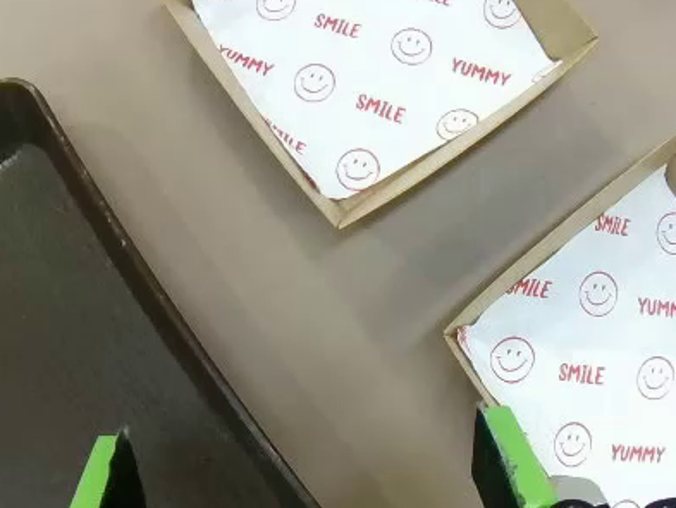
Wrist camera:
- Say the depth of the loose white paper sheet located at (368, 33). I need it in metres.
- Approx. 0.262 m
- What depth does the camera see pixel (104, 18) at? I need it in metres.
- Approx. 0.274 m
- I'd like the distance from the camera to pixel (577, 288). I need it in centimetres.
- Approx. 23.9 cm
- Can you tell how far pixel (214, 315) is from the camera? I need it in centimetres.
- Approx. 25.1 cm
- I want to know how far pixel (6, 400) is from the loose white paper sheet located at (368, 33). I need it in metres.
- Approx. 0.228 m
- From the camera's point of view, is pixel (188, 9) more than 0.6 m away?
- No
